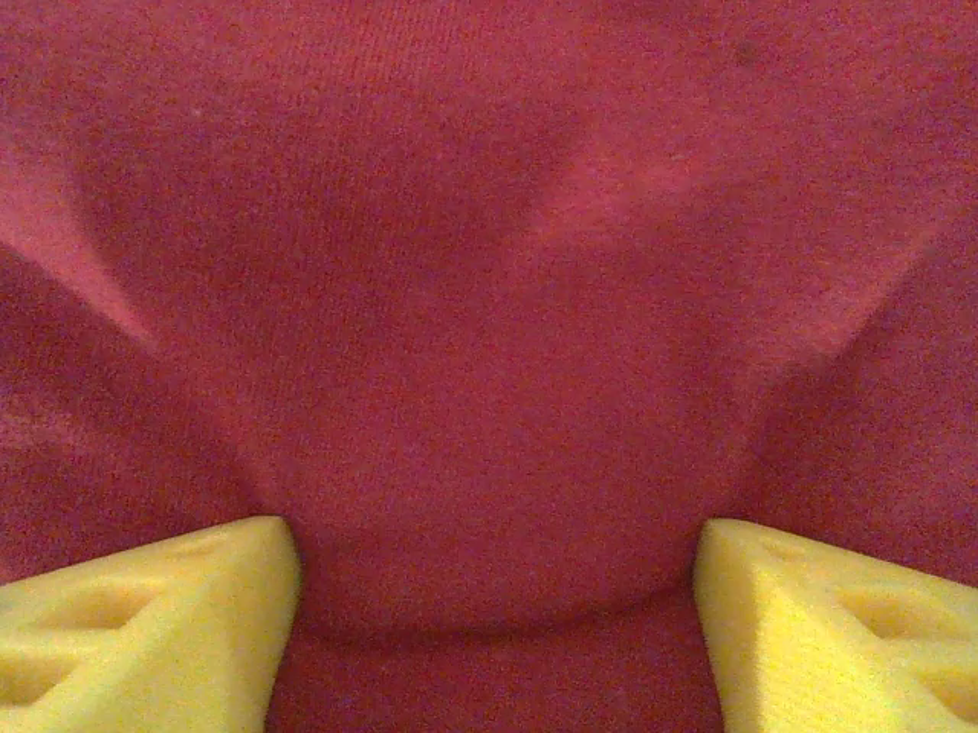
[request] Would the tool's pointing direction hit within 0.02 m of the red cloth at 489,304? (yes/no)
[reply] no
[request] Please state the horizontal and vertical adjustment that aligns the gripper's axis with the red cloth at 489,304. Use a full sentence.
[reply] The sideways and vertical offset from the gripper's axis to the red cloth at 489,304 is 0.1 cm to the left and 3.7 cm up.
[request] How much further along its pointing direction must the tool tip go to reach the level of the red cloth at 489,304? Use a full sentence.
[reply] To be level with the red cloth at 489,304, the gripper must still advance 1.2 cm.
